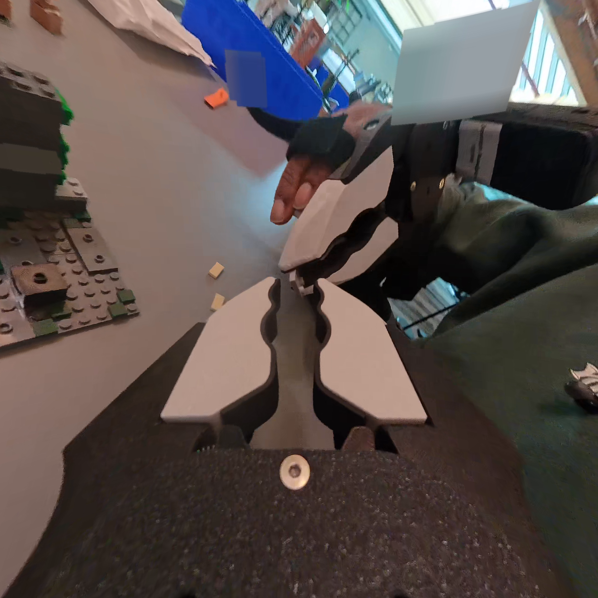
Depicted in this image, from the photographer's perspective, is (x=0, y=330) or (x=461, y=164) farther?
(x=461, y=164)

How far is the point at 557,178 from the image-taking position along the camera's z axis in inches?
5.09

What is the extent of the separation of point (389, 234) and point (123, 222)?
199 millimetres

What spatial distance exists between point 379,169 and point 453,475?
145 millimetres

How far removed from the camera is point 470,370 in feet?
0.708

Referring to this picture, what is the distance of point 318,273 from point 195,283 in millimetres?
108

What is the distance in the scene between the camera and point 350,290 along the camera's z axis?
33.5 centimetres

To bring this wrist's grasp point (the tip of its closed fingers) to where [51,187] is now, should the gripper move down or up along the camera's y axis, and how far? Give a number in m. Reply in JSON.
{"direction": "up", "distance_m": 0.055}

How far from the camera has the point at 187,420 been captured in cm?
6.2

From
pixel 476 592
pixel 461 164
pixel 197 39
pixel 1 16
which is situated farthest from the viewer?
pixel 197 39

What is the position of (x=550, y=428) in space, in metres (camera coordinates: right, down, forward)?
(0.165, 0.085, 0.164)

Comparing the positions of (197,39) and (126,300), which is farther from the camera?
(197,39)

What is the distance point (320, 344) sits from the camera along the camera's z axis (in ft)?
0.882

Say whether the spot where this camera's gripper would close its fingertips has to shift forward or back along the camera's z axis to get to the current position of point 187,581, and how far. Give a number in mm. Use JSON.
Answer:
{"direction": "back", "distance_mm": 107}

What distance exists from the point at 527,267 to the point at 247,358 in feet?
1.050

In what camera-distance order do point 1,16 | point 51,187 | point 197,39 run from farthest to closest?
point 197,39
point 1,16
point 51,187

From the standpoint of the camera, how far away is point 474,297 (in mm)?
295

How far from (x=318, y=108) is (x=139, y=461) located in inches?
24.37

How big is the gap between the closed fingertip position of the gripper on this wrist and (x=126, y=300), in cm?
10.8

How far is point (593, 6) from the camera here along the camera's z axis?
3.045 metres

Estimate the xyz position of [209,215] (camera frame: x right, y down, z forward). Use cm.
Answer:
(-9.2, -8.7, 25.9)

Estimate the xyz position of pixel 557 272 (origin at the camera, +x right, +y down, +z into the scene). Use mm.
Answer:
(256, -26, 249)

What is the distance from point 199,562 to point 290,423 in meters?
0.168

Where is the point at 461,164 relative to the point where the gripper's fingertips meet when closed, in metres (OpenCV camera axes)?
(0.117, -0.087, 0.035)

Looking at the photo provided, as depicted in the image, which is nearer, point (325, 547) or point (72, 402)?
point (325, 547)

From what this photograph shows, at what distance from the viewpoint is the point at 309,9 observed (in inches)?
144.03

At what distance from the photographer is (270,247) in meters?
0.300
